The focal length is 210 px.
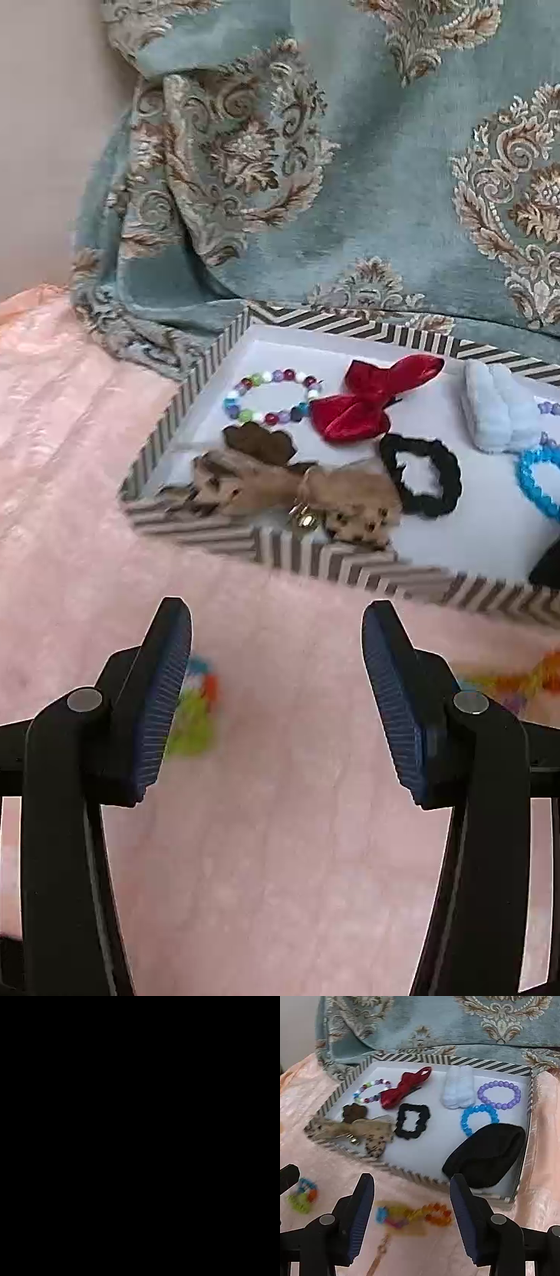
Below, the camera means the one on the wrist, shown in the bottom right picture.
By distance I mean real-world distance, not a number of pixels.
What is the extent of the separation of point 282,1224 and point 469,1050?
44.7 cm

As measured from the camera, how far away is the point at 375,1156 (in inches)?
11.21

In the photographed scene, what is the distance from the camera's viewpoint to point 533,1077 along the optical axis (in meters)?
0.312

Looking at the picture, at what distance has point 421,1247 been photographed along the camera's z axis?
0.201m

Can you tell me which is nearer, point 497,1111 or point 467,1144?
point 467,1144

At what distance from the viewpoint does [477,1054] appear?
1.231 ft

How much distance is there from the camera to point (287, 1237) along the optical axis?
0.066 metres

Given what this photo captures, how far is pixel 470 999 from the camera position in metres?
0.334

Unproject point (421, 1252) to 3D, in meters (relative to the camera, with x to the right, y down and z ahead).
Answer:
(0.003, 0.124, 0.197)

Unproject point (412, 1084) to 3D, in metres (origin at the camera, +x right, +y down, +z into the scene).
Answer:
(-0.012, -0.088, 0.348)

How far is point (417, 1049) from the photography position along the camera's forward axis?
41.3 cm

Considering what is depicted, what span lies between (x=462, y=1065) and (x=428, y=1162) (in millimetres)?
191

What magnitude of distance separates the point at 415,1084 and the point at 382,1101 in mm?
69

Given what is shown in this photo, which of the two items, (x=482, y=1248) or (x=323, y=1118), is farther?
(x=323, y=1118)

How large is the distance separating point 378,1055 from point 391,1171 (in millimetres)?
277

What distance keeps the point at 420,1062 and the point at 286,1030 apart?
55.2cm

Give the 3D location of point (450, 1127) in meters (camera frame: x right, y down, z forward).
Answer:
(0.045, -0.011, 0.298)

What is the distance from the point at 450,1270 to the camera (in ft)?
0.584

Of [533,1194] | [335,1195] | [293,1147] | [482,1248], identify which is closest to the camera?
[482,1248]

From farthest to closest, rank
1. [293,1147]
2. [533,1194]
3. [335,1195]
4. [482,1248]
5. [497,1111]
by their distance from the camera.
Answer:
[293,1147]
[497,1111]
[335,1195]
[533,1194]
[482,1248]

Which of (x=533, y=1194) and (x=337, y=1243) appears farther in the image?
(x=533, y=1194)

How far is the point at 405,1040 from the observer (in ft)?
1.409

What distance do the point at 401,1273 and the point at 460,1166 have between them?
13.0cm
